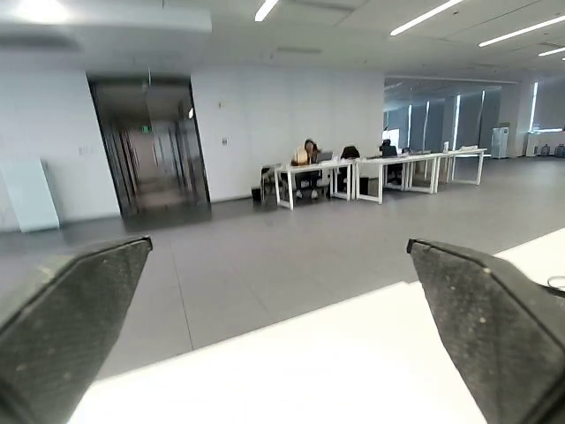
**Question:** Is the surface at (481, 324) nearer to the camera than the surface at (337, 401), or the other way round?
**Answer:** surface at (481, 324)

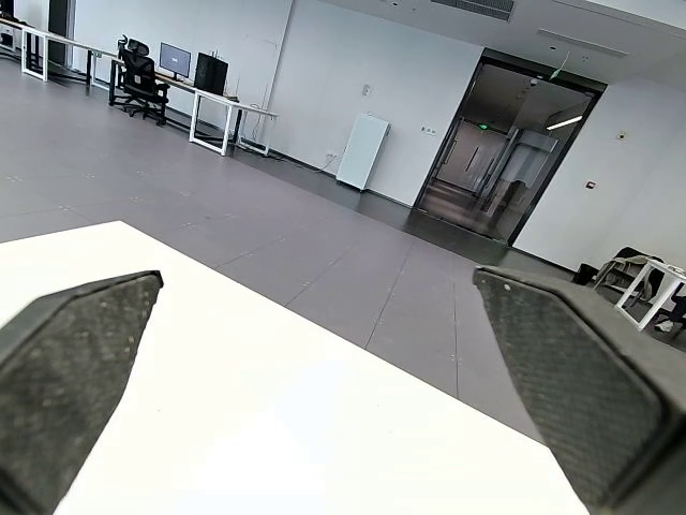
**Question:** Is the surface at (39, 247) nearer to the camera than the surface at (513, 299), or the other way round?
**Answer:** surface at (513, 299)

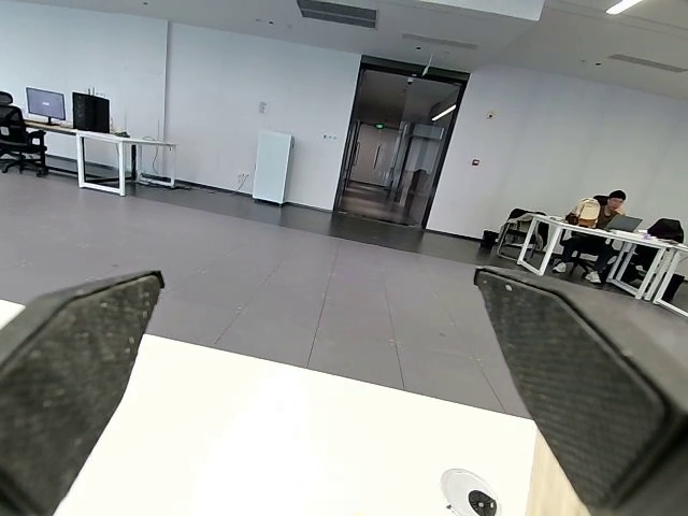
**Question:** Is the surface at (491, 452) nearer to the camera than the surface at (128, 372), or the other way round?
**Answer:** surface at (128, 372)

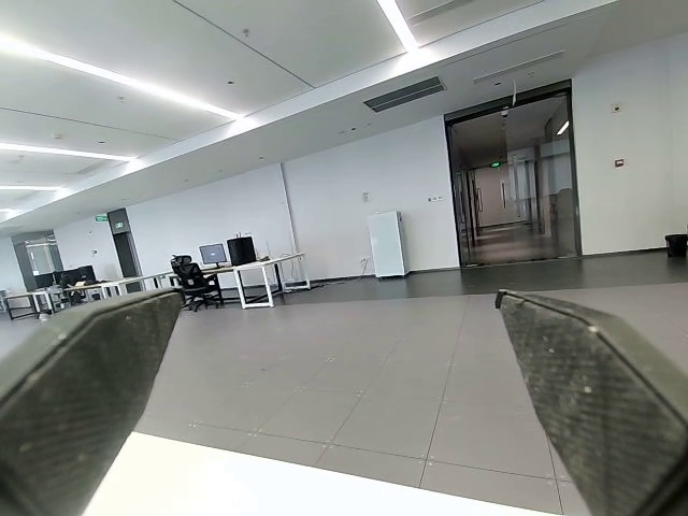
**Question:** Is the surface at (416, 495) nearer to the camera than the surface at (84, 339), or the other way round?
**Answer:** surface at (84, 339)

